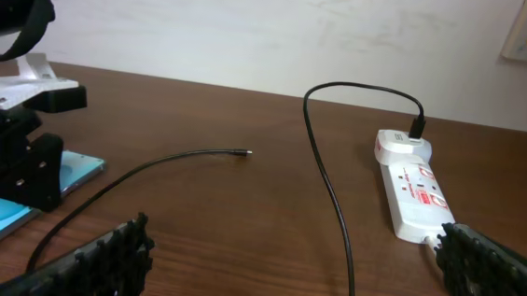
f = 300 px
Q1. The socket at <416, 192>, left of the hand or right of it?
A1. Right, I think.

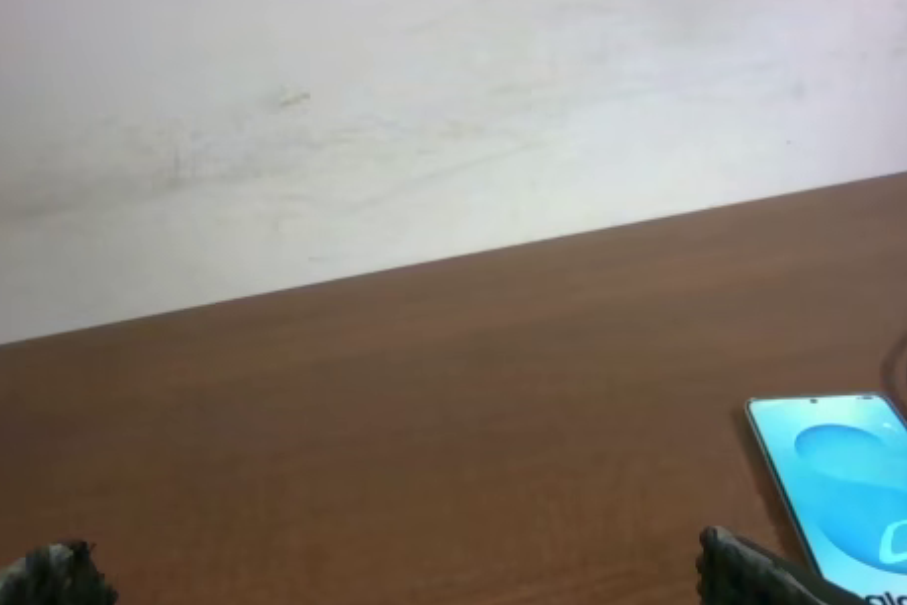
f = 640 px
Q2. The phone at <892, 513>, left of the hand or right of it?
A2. Right, I think.

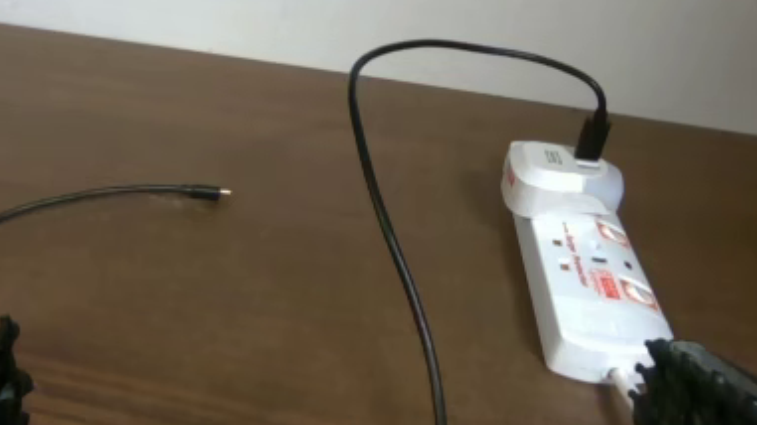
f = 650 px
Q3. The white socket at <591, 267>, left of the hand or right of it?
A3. Right, I think.

